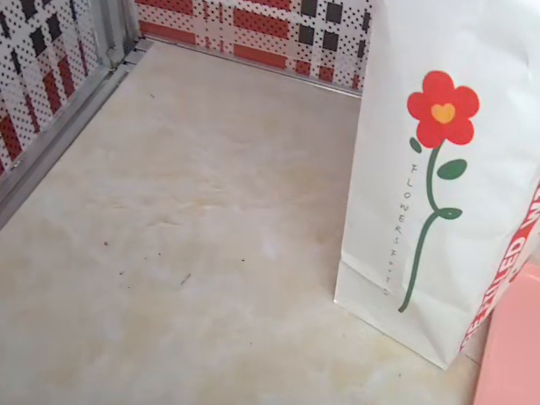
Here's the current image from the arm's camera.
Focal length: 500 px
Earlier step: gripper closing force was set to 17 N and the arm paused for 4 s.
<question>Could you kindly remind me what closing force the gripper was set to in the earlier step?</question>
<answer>The gripper closing force was set to 17 N.</answer>
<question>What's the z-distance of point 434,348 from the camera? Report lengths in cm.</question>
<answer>37.1 cm.</answer>
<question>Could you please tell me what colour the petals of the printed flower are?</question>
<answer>The petals of the printed flower are red.</answer>
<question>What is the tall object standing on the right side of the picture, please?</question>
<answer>It is a white paper bag with printing on it.</answer>
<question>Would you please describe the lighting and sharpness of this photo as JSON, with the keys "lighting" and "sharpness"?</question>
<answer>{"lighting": "bright enough to see the scene clearly", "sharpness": "slightly soft"}</answer>
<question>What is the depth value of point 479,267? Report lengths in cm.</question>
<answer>About 30.6 cm.</answer>
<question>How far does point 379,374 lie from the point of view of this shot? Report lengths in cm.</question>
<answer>Point 379,374 sits about 37.5 cm away.</answer>
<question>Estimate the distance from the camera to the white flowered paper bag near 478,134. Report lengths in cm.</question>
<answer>The white flowered paper bag near 478,134 sits about 26.1 cm away.</answer>
